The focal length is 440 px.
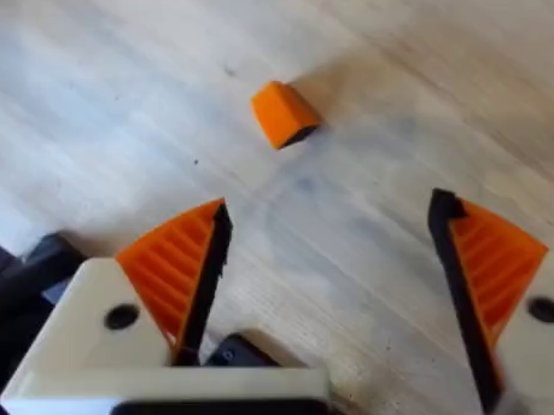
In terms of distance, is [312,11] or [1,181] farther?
[1,181]

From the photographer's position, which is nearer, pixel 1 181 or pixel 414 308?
pixel 414 308

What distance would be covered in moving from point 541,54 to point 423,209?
13.7 cm

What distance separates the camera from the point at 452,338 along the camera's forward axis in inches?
13.12

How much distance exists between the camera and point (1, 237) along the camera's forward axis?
1.300ft

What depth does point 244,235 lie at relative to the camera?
0.356 meters

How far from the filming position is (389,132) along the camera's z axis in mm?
323

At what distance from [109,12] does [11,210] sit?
182mm

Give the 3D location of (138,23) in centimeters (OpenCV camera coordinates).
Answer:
(-10.6, -14.2, 35.2)

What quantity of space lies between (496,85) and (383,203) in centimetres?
11.8

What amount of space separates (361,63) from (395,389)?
0.257m

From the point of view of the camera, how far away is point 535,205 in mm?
308

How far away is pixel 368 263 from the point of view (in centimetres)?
33.9

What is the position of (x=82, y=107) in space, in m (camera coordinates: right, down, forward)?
(-0.153, -0.079, 0.368)

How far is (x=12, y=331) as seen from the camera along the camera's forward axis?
362 mm

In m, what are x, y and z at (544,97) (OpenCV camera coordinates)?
(0.191, -0.079, 0.299)

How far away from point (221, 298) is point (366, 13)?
0.247 meters

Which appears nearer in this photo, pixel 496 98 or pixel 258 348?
pixel 496 98

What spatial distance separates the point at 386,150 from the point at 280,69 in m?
0.101

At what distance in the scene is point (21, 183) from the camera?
1.269ft

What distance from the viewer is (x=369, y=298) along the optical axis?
13.47 inches
